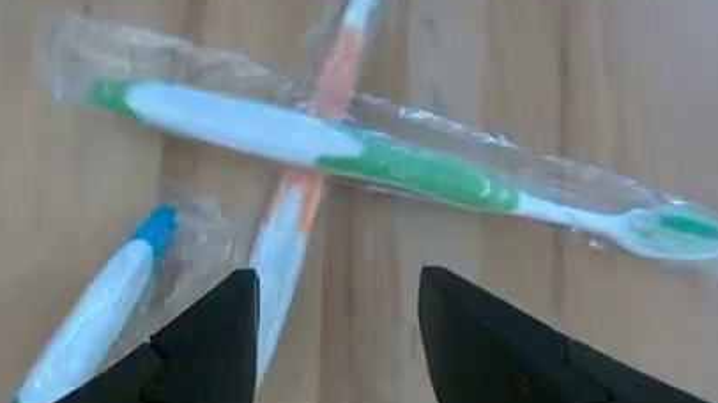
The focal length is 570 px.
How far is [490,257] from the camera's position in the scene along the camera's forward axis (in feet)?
0.57

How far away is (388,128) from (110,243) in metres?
0.08

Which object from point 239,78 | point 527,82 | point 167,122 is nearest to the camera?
point 167,122

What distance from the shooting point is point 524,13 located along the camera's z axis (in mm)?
182

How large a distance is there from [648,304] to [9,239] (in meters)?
0.18

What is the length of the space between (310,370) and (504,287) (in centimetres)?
6.1

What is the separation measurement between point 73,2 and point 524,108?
0.14 m

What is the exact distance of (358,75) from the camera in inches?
6.58

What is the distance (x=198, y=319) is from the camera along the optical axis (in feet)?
0.26

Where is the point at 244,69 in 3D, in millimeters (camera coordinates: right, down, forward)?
(-33, -37, 159)

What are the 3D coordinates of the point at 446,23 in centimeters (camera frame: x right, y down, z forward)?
(2.6, -5.3, 17.5)

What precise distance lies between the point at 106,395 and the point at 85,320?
0.295 feet

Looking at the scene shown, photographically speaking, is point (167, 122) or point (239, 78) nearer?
point (167, 122)

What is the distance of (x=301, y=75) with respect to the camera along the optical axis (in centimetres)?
16.3

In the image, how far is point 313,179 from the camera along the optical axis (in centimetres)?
15.9

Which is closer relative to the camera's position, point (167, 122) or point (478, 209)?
point (167, 122)

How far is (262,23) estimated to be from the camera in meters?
0.16

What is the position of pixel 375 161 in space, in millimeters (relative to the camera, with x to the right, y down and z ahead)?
(4, -11, 152)

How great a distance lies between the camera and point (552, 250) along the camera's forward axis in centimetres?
17.8

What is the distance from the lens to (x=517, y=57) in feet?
0.59

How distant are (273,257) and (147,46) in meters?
0.07

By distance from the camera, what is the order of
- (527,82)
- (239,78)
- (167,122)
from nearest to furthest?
(167,122) < (239,78) < (527,82)

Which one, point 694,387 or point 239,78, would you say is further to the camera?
point 694,387
